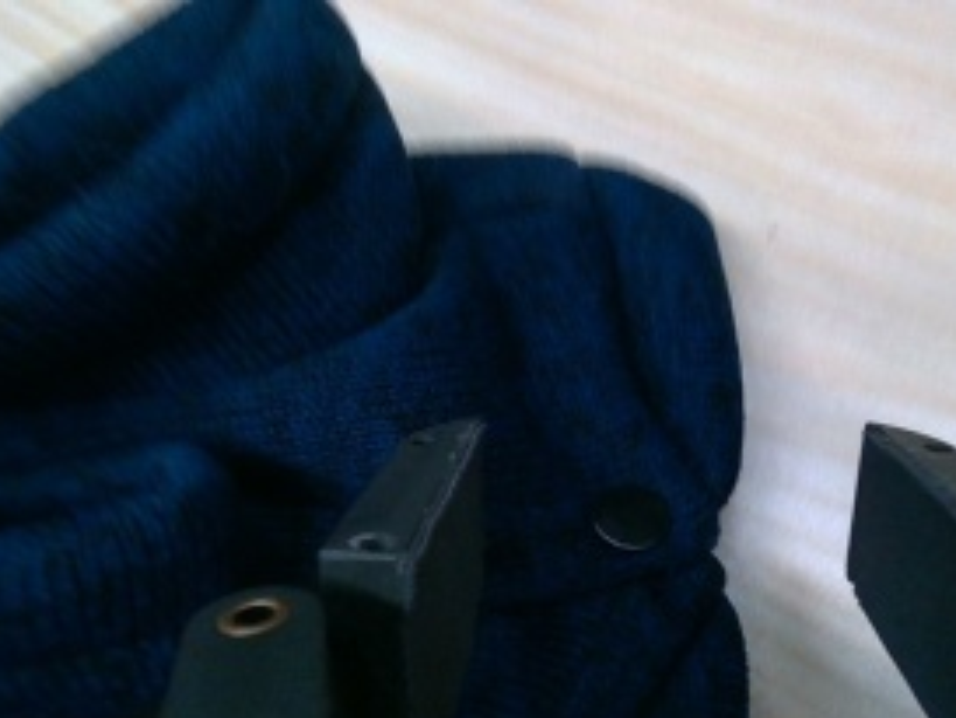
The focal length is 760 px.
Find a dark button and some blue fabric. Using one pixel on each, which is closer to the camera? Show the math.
Dark button: pixel (635, 516), depth ~ 12.7 cm
Blue fabric: pixel (264, 281), depth ~ 14.9 cm
Compare the depths: 12.7 < 14.9
Closer to the camera: dark button
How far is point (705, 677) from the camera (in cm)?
11.3
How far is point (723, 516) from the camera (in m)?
0.131
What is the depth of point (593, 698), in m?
0.111
